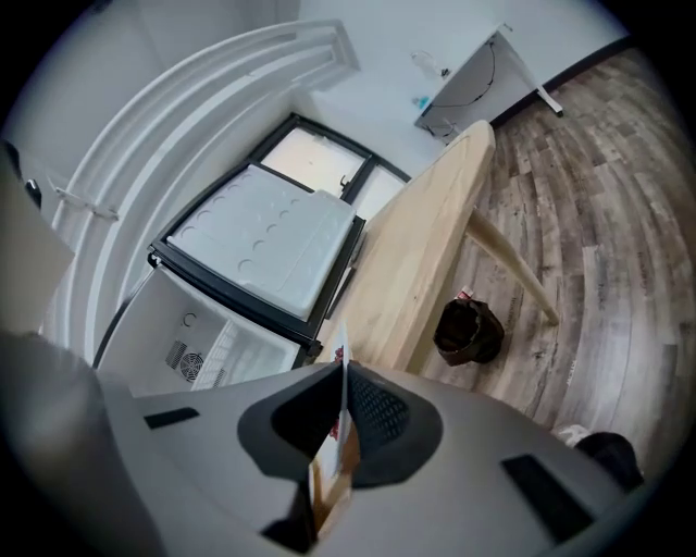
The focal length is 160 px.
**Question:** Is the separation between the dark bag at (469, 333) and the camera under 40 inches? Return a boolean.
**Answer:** true

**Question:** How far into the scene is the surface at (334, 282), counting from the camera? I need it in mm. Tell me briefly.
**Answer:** The surface at (334, 282) lies at roughly 403 millimeters from the camera.

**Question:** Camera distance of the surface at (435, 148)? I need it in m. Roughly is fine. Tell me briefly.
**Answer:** Along the camera's viewing axis, the surface at (435, 148) is 1.20 meters out.

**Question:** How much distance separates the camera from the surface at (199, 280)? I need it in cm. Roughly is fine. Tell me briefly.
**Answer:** Seen from the camera, the surface at (199, 280) lies at a depth of 27 centimeters.

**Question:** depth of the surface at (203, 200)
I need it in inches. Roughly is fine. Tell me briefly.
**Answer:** The distance from the camera to the surface at (203, 200) is 13 inches.

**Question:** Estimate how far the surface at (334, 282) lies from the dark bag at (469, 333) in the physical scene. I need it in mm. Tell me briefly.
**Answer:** The distance of the dark bag at (469, 333) from the surface at (334, 282) is about 642 millimeters.

